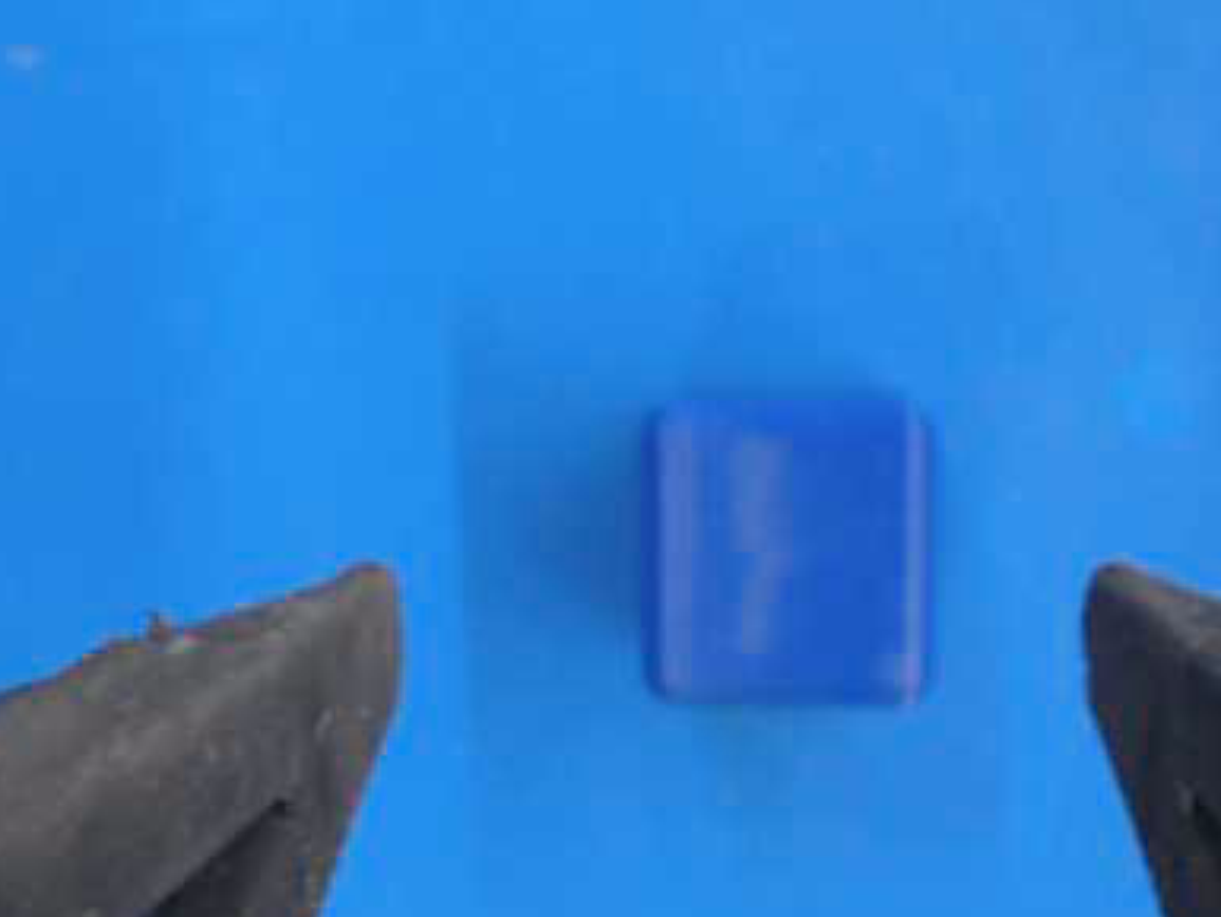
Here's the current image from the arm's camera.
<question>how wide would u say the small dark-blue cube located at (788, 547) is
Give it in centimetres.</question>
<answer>3.7cm</answer>
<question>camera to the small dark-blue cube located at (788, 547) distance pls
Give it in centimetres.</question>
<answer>26.2cm</answer>
